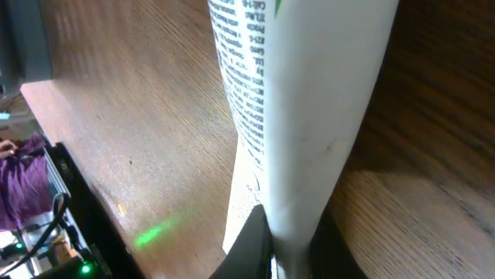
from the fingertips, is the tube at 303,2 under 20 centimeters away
yes
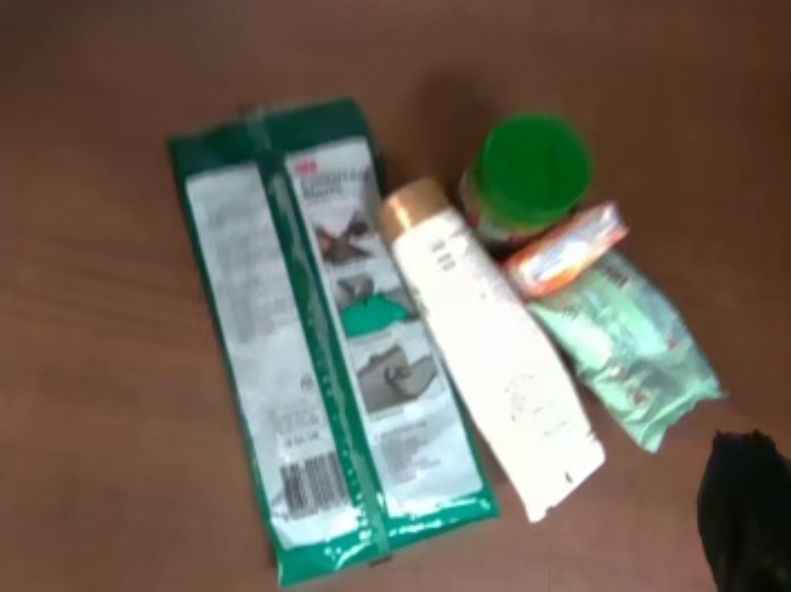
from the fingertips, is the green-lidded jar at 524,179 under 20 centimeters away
no
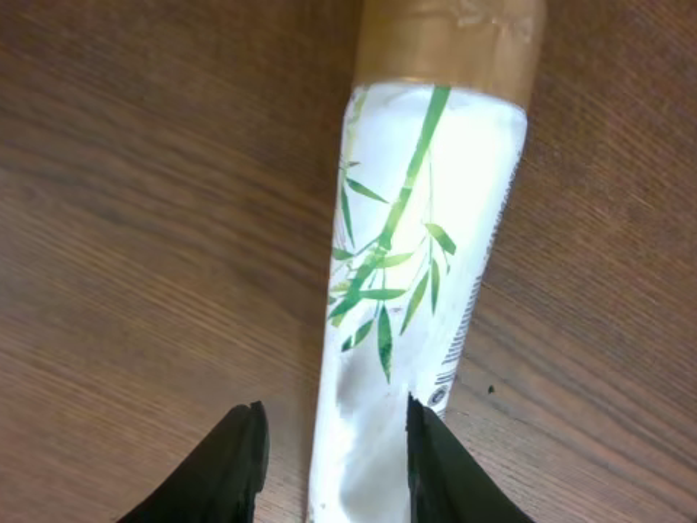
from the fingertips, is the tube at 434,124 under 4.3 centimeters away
no
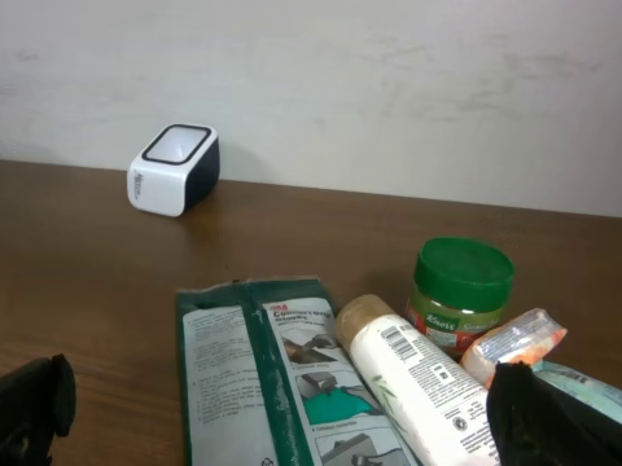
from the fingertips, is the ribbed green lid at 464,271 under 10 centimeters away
no
